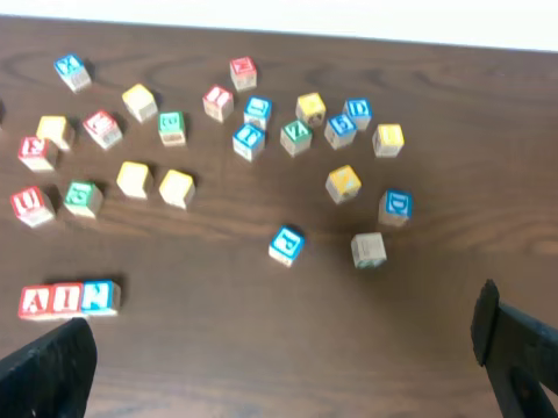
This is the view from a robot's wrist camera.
[request] What is the distance between the camera and pixel (x=198, y=331)?
[reply] In camera coordinates, pixel (x=198, y=331) has a depth of 0.41 m.
[request] Quick one: depth of pixel (x=6, y=275)?
[reply] The camera is separated from pixel (x=6, y=275) by 0.42 m.
[request] Find the distance between pixel (x=388, y=135) and the camera.
[reply] The camera is separated from pixel (x=388, y=135) by 0.49 m.
[request] If you stretched a string from pixel (x=42, y=367) straight to pixel (x=388, y=135), how long would it be?
[reply] The distance of pixel (x=42, y=367) from pixel (x=388, y=135) is about 0.48 m.
[request] Let me know the depth of pixel (x=204, y=189).
[reply] The depth of pixel (x=204, y=189) is 0.48 m.
